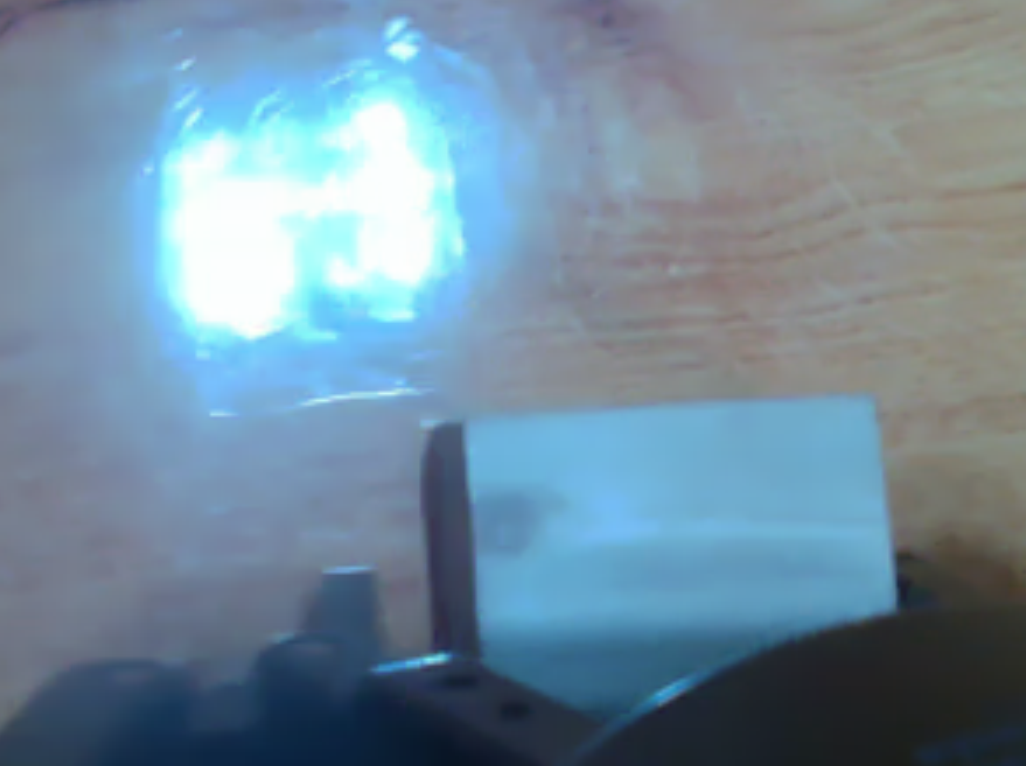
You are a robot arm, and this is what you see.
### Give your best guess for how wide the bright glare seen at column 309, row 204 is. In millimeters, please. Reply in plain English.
The true width of the bright glare seen at column 309, row 204 is 45 millimeters.

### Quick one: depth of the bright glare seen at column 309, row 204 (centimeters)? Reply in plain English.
Relative to the camera, the bright glare seen at column 309, row 204 sits at a depth of 24.3 centimeters.

